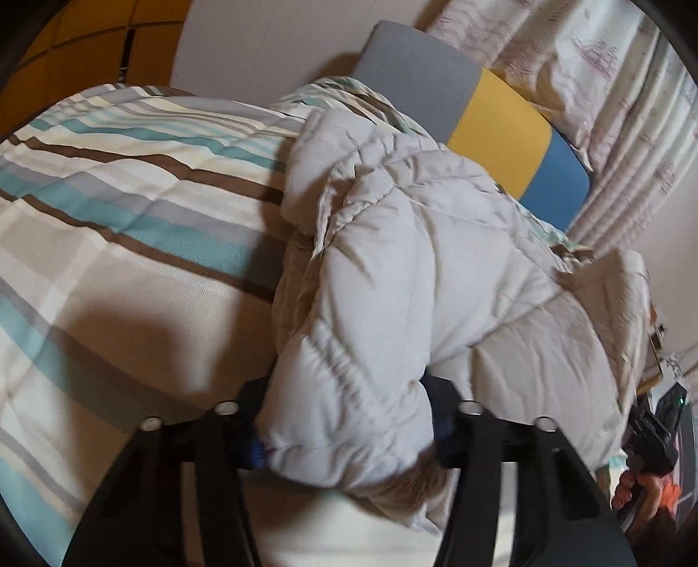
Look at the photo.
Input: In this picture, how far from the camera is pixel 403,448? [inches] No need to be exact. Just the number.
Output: 3
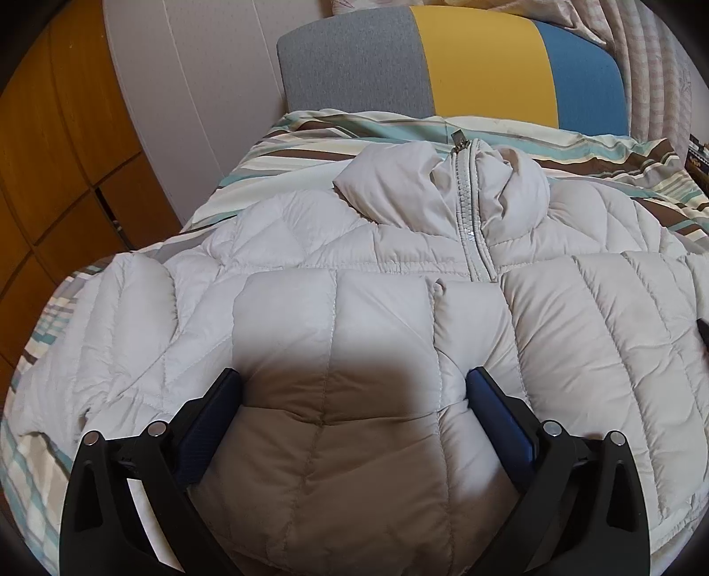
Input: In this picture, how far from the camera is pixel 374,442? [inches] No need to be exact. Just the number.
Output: 3
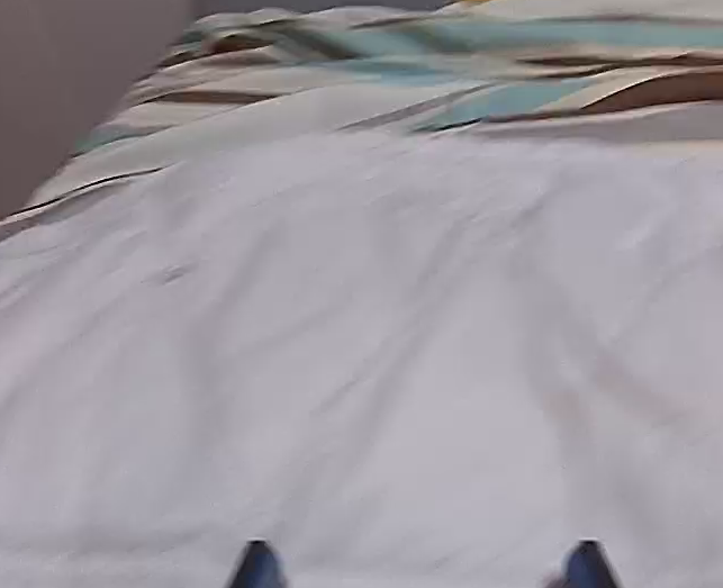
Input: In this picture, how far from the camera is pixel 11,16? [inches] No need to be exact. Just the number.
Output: 53
